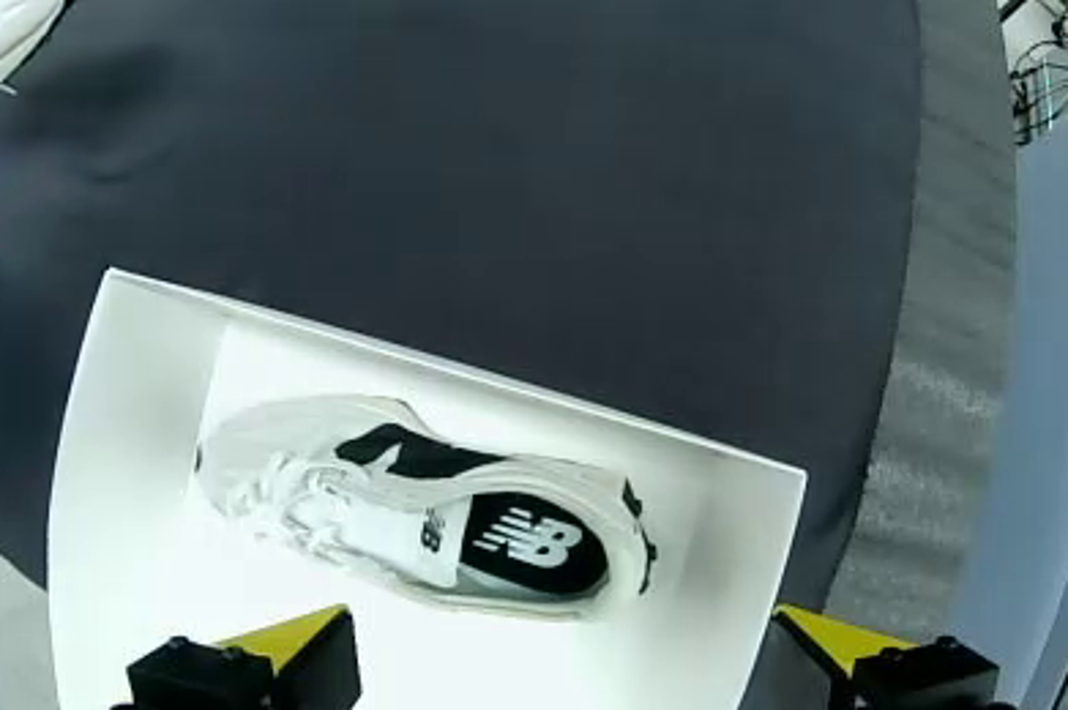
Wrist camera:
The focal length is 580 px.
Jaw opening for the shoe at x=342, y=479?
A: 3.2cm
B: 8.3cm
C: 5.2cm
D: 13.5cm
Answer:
B
